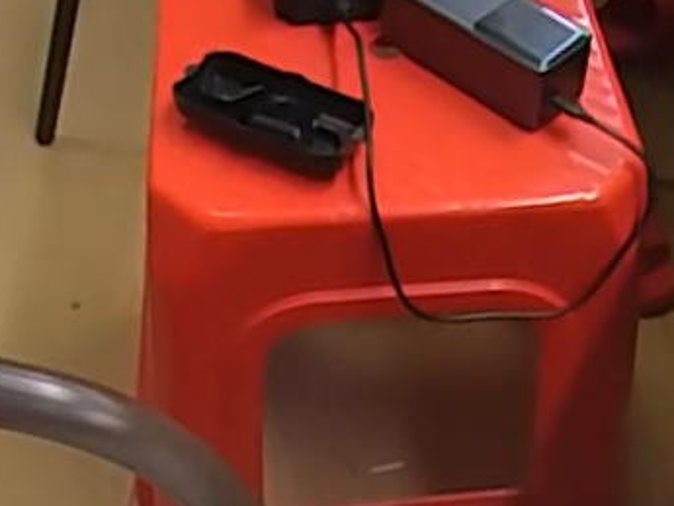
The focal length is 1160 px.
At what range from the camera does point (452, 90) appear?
717mm

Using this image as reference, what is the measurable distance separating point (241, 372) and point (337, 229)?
12.3 cm

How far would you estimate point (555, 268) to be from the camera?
0.69 m

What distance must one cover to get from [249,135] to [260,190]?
0.111ft

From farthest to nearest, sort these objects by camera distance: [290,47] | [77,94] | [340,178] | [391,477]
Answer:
[77,94] > [391,477] > [290,47] > [340,178]

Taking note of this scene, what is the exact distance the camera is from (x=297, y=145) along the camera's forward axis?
2.167 ft

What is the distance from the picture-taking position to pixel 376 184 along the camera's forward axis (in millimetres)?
660

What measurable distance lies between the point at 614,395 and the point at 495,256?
0.533 feet

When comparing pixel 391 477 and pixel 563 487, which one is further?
pixel 391 477

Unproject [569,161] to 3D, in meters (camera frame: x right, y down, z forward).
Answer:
(0.139, -0.055, 0.683)

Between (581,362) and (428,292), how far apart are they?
12.6 cm

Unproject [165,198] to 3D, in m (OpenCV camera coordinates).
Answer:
(-0.095, -0.031, 0.666)

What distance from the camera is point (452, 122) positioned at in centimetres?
69.9

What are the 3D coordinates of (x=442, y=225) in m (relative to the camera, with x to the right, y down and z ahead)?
(0.061, -0.016, 0.664)

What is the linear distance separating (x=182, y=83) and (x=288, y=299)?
140 millimetres

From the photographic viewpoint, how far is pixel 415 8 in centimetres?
72.2

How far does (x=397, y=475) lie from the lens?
1.08 metres

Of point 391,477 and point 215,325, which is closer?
point 215,325

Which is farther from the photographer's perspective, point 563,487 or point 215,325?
point 563,487

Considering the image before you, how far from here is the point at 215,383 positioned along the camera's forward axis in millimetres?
733

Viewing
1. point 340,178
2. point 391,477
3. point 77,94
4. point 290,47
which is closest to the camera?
point 340,178

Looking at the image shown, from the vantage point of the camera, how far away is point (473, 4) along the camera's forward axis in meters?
0.70

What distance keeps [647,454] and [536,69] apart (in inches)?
20.98
